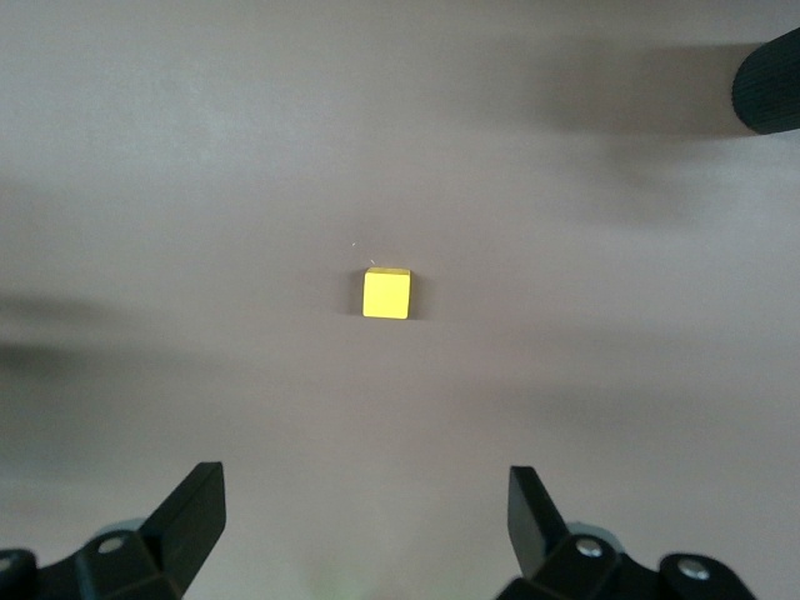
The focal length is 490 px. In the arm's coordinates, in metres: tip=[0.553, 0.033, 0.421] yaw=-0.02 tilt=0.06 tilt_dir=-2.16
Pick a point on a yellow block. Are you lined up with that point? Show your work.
Yellow block: pixel (388, 286)
Going straight down, the gripper lands at: (401, 298)
Error right in the image ≈ -0.015 m
Error up in the image ≈ 0.013 m
Image right, in the arm's axes = (cos(yaw), sin(yaw)) = (cos(-0.02), sin(-0.02)) = (1.000, -0.020)
Image up, in the arm's axes = (-sin(yaw), cos(yaw)) = (0.020, 1.000)
Move = error right × image right + error up × image up = -0.015 × (1.000, -0.020) + 0.013 × (0.020, 1.000) = (-0.015, 0.013) m
Goal = tip + move = (0.553, 0.033) + (-0.015, 0.013) = (0.538, 0.046) m
Distance to move = √((-0.015)² + 0.013²) = 0.01985 m
Lined up (within 0.02 m)? 0.01985 < 0.02, so yes
